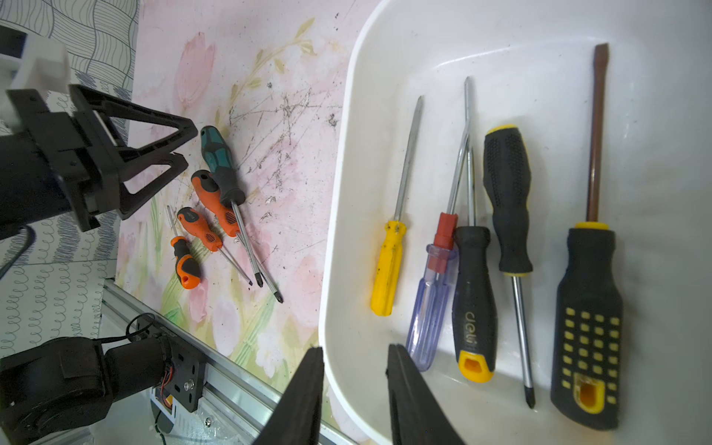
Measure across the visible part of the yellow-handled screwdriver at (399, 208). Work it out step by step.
True size ≈ 16.4 cm
Edges: (379, 315), (421, 96)
Size in pixels = √((421 − 379)² + (315 − 96)²) = 223 px
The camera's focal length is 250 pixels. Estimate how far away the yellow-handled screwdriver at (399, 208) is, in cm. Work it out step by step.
Depth = focal length × true size ÷ size in pixels = 250 × 16.4 ÷ 223 = 18.4 cm
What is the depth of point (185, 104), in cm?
40.6
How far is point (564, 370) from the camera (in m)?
0.127
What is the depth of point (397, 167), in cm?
20.8
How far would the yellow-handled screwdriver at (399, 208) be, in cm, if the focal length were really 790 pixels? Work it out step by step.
Depth = focal length × true size ÷ size in pixels = 790 × 16.4 ÷ 223 = 58.1 cm
